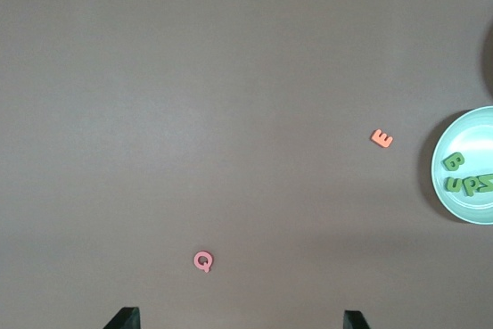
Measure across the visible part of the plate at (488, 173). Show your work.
True size ≈ 19.8 cm
Endpoints: (488, 106), (488, 224)
Size in the image = 224 − 106 = 118 px
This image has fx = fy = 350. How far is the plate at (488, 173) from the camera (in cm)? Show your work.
Depth = focal length × true size ÷ size in the image = 350 × 19.8 ÷ 118 = 58.7 cm
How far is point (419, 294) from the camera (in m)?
0.631
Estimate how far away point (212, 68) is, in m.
0.584
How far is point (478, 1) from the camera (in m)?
0.569
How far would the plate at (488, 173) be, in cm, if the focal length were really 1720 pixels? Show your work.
Depth = focal length × true size ÷ size in the image = 1720 × 19.8 ÷ 118 = 288.6 cm
